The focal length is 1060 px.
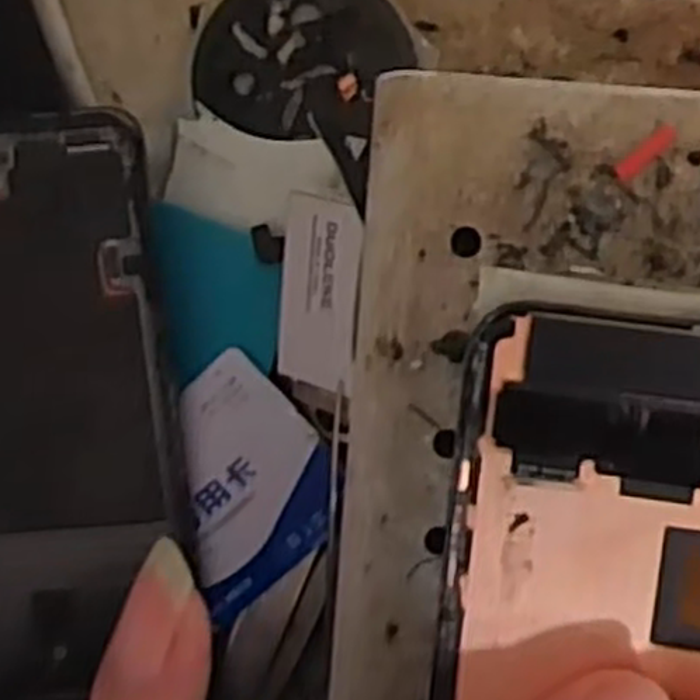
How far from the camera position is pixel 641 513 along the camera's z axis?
145mm

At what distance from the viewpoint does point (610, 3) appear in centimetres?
25.8

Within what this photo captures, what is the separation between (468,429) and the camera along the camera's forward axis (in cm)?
14.8

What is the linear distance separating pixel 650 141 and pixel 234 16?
0.424 ft

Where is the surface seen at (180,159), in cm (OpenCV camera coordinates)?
(-4.3, -4.9, 27.6)

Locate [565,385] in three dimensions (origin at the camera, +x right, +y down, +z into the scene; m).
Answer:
(0.030, 0.005, 0.145)

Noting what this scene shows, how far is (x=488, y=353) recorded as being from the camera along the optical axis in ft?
0.48

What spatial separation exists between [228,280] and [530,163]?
104 millimetres

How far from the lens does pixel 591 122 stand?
19.1cm

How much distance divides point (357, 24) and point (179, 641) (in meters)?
0.18

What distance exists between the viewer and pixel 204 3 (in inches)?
11.01

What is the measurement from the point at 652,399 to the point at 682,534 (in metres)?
0.02

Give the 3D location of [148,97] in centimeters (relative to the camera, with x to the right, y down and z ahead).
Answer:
(-5.4, -6.9, 29.0)

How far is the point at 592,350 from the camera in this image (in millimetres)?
143

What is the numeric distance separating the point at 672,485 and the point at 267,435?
14.8cm

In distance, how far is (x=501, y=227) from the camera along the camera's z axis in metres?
0.20

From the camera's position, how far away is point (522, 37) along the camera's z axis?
26.5 cm

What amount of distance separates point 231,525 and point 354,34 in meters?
0.13
